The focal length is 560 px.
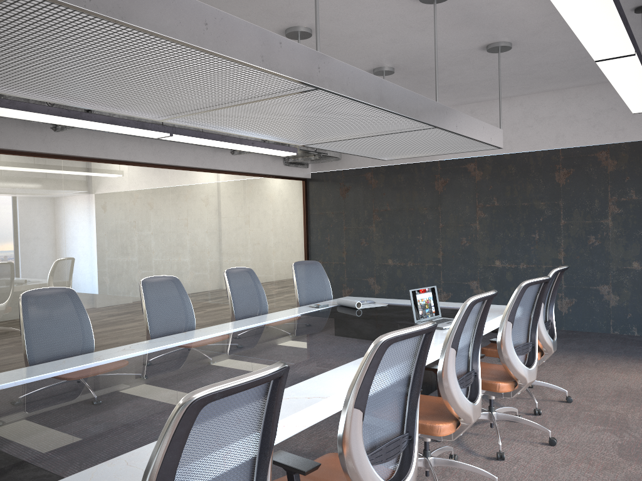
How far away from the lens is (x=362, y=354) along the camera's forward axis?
3.41 meters

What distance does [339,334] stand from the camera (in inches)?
160

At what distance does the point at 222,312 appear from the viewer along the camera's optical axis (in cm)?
849

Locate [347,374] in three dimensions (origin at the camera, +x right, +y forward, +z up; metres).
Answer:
(0.14, 2.93, -0.71)

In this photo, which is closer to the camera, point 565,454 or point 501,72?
point 565,454

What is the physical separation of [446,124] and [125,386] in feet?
10.2

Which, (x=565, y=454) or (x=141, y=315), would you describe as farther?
(x=141, y=315)

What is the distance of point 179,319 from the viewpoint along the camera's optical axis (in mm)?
4598

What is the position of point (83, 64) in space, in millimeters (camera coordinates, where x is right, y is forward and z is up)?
(-1093, 2560, 813)

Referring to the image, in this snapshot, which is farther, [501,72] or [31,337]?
[501,72]

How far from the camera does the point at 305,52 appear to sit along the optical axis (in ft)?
9.58

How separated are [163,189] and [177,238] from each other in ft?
2.33

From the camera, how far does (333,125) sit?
428 cm

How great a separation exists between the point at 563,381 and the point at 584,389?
0.30 m

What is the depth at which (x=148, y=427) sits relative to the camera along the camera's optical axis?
2.23 meters

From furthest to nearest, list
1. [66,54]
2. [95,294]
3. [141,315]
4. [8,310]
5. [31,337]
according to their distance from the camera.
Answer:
[141,315] → [95,294] → [8,310] → [31,337] → [66,54]

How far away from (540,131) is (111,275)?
6124 mm

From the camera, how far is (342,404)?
2.64 metres

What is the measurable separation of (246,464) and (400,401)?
829mm

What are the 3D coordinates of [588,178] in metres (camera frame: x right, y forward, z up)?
(3.63, 7.55, 0.84)

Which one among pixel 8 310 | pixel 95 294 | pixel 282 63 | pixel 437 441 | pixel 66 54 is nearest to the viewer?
pixel 66 54

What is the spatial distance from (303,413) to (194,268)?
19.4ft

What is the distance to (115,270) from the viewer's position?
695 cm
